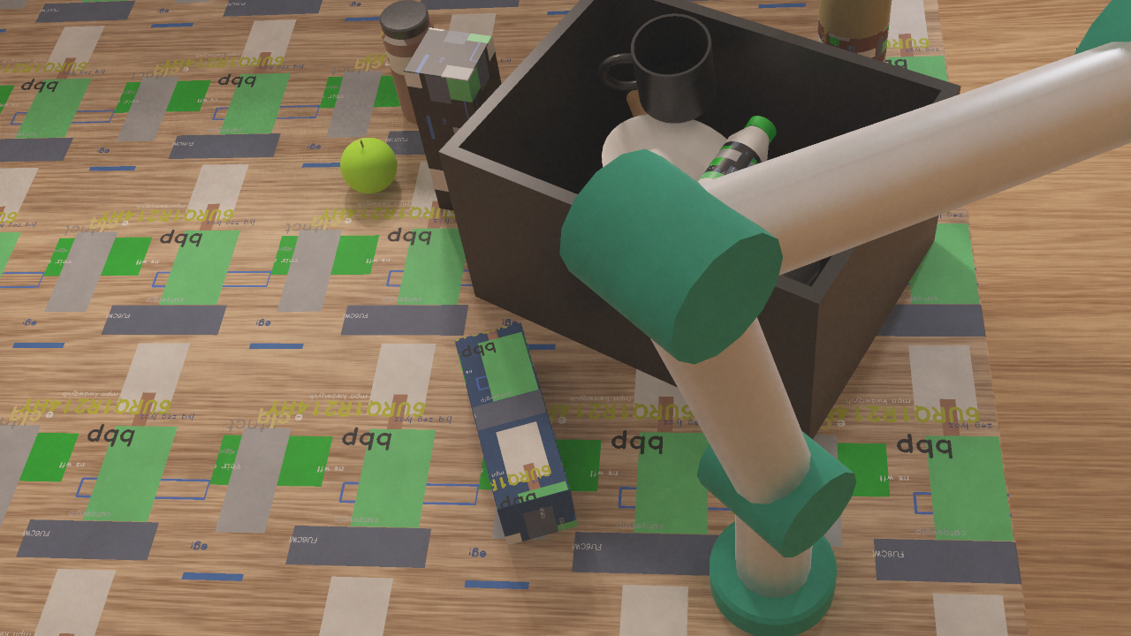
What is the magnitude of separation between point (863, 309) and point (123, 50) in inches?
42.68

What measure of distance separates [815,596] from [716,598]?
8.7 centimetres

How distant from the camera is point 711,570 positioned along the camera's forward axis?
1.15 m

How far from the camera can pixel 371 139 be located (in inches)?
59.43

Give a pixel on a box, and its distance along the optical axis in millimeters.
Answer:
(515, 435), 1218 millimeters

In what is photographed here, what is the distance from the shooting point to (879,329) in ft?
4.36

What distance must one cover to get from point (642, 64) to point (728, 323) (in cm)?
67.6

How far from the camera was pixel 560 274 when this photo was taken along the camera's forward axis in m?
1.28

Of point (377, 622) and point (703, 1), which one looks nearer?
point (377, 622)

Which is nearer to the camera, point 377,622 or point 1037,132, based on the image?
point 1037,132

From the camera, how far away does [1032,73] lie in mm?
794

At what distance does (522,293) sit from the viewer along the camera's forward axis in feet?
4.45

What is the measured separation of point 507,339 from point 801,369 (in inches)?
11.72

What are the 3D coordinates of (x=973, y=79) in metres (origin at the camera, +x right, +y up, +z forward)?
(0.810, 0.473, 2.578)

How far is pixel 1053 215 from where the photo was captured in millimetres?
2340

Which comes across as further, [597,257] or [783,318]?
[783,318]

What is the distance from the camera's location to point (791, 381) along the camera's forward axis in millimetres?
1190

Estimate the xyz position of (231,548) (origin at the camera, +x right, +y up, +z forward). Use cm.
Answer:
(-32.3, -22.3, 125.3)
